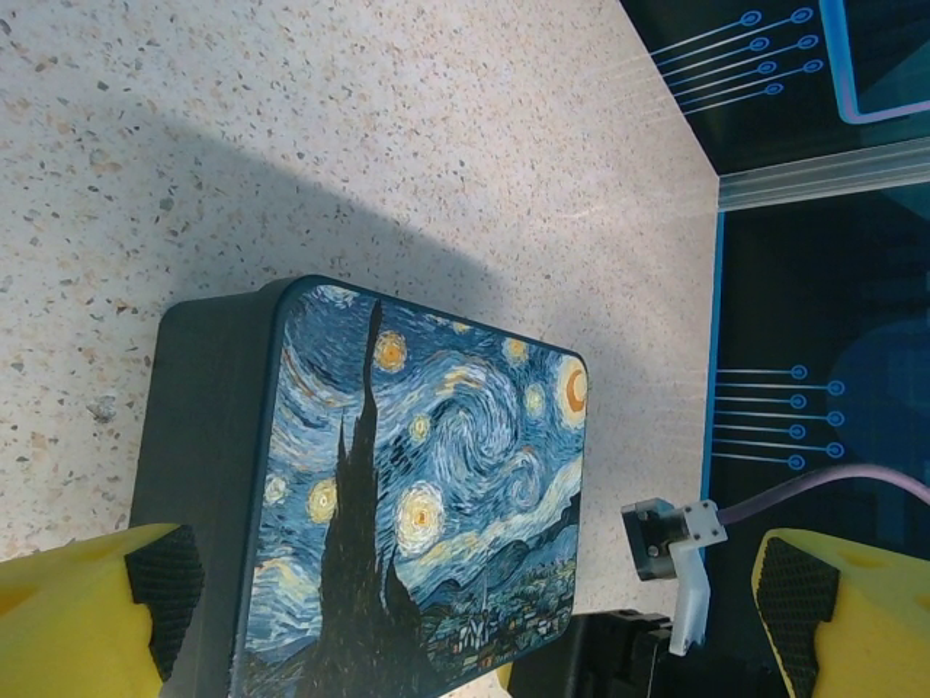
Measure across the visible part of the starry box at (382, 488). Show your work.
Physical span ≈ 17.9 cm
Edge pixels: (137, 485), (579, 491)
Span in pixels = sqrt((579 - 137)^2 + (491 - 485)^2) = 442 px
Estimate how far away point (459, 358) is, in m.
0.197
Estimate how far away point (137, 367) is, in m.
0.184
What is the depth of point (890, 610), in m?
0.064
